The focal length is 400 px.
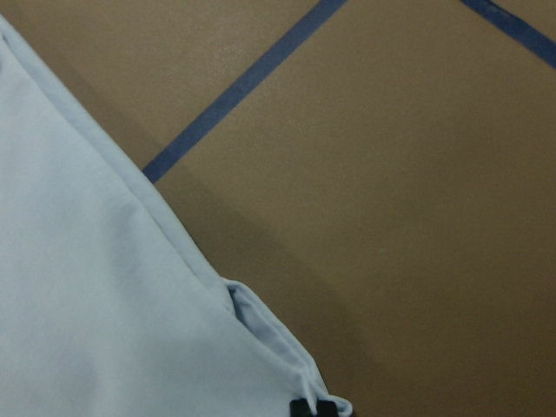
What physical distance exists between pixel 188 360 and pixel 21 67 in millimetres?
183

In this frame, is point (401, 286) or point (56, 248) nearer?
point (401, 286)

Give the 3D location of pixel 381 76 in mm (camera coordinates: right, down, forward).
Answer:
(48, -62, 189)

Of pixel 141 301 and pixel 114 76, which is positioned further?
pixel 114 76

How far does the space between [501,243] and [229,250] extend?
115 mm

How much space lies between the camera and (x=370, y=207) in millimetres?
177

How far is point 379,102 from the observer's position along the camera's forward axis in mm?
187

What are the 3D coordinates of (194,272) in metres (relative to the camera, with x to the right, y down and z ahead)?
(-0.037, 0.028, 0.175)

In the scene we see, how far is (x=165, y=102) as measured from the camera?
20.3cm

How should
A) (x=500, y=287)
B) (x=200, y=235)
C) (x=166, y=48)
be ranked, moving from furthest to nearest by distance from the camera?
(x=166, y=48) > (x=200, y=235) > (x=500, y=287)

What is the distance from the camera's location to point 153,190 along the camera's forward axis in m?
0.184

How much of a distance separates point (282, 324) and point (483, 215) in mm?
96

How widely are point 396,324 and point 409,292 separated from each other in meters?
0.014

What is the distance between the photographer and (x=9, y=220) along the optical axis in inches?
7.91

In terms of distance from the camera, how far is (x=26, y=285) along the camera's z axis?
0.193 m

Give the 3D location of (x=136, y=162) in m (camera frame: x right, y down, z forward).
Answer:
(-0.070, -0.022, 0.198)

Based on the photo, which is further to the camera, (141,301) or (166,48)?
(166,48)

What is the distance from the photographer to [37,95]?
214mm

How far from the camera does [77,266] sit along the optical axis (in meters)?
0.188

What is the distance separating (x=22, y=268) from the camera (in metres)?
0.194

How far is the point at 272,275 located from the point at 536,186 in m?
0.118

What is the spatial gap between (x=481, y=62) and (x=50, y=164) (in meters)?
0.213

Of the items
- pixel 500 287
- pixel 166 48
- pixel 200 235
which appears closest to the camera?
pixel 500 287
